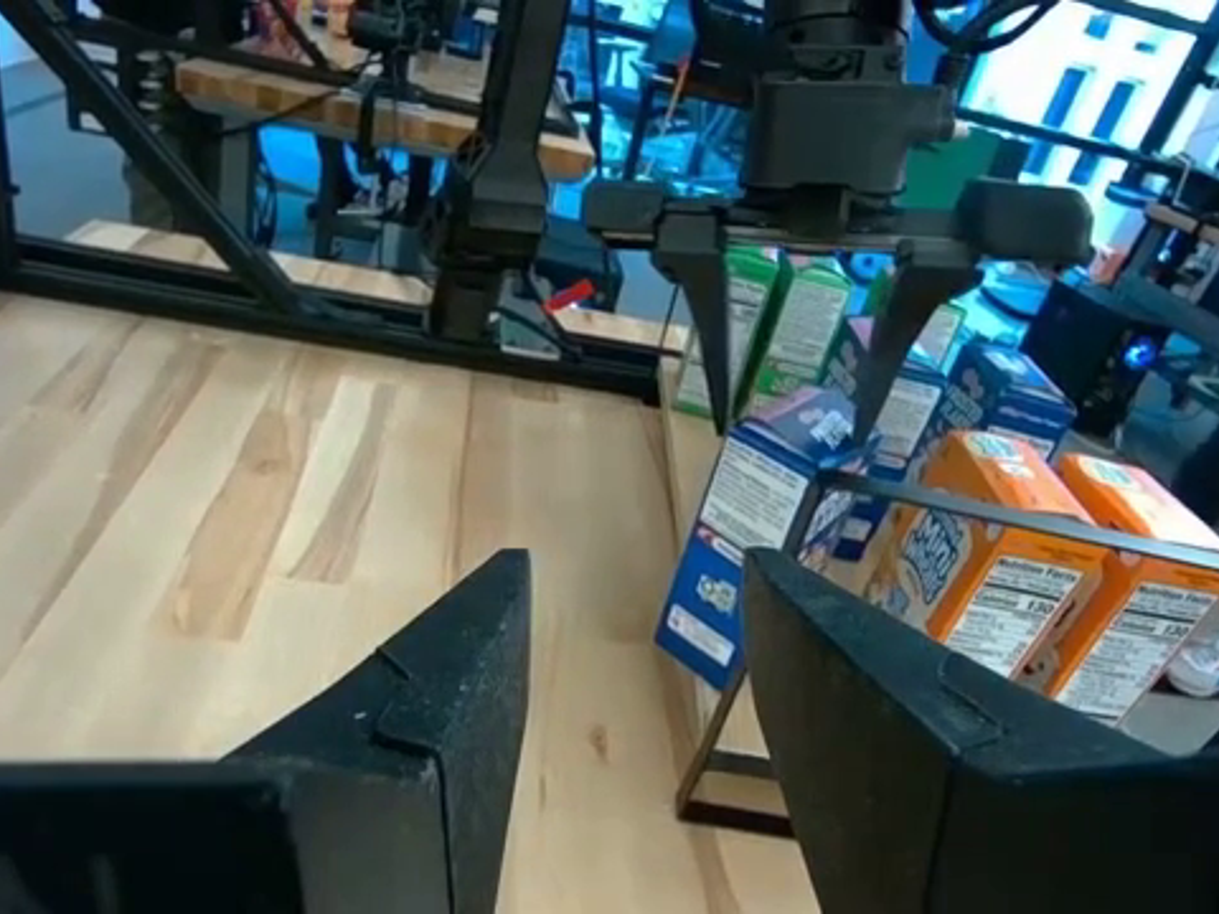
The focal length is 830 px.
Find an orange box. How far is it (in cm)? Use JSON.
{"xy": [979, 580], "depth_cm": 32.4}
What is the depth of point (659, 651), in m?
0.449
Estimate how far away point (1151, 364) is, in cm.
304.6
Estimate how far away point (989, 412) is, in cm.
44.3
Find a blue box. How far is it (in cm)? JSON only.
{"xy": [770, 509], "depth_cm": 32.6}
